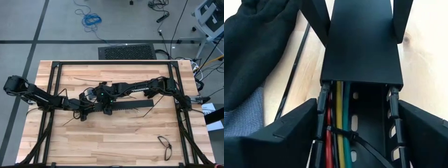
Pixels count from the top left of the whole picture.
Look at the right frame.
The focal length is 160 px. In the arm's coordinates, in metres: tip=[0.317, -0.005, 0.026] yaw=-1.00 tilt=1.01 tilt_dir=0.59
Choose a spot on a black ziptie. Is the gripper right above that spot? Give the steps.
Black ziptie: pixel (349, 136)
Going straight down, the gripper lands at: (356, 119)
Error right in the picture ≈ -0.006 m
Error up in the picture ≈ -0.015 m
Picture right, in the arm's axes = (cos(yaw), sin(yaw)) = (cos(-1.00), sin(-1.00)) = (0.540, -0.841)
Picture up, in the arm's axes = (-sin(yaw), cos(yaw)) = (0.841, 0.540)
Move = error right × picture right + error up × picture up = -0.006 × (0.540, -0.841) + (-0.015) × (0.841, 0.540) = (-0.016, -0.003) m
Target = tip + move = (0.317, -0.005) + (-0.016, -0.003) = (0.301, -0.008) m
Length of the move = √((-0.016)² + (-0.003)²) = 0.016 m
Lined up (within 0.02 m)? 0.016 < 0.02, so yes
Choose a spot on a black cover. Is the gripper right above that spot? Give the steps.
Black cover: pixel (361, 38)
Going straight down, the gripper lands at: (356, 119)
Error right in the picture ≈ 0.004 m
Error up in the picture ≈ 0.043 m
Picture right, in the arm's axes = (cos(yaw), sin(yaw)) = (cos(-1.00), sin(-1.00)) = (0.540, -0.841)
Picture up, in the arm's axes = (-sin(yaw), cos(yaw)) = (0.841, 0.540)
Move = error right × picture right + error up × picture up = 0.004 × (0.540, -0.841) + 0.043 × (0.841, 0.540) = (0.038, 0.020) m
Target = tip + move = (0.317, -0.005) + (0.038, 0.020) = (0.355, 0.015) m
Length of the move = √(0.038² + 0.020²) = 0.043 m
Lined up (within 0.02 m)? 0.043 ≥ 0.02, so no
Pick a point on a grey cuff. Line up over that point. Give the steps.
Grey cuff: pixel (236, 119)
Going straight down, the gripper lands at: (356, 119)
Error right in the picture ≈ -0.097 m
Error up in the picture ≈ 0.002 m
Picture right, in the arm's axes = (cos(yaw), sin(yaw)) = (cos(-1.00), sin(-1.00)) = (0.540, -0.841)
Picture up, in the arm's axes = (-sin(yaw), cos(yaw)) = (0.841, 0.540)
Move = error right × picture right + error up × picture up = -0.097 × (0.540, -0.841) + 0.002 × (0.841, 0.540) = (-0.051, 0.083) m
Target = tip + move = (0.317, -0.005) + (-0.051, 0.083) = (0.266, 0.078) m
Length of the move = √((-0.051)² + 0.083²) = 0.097 m
Lined up before moving (within 0.02 m)? 0.097 ≥ 0.02, so no
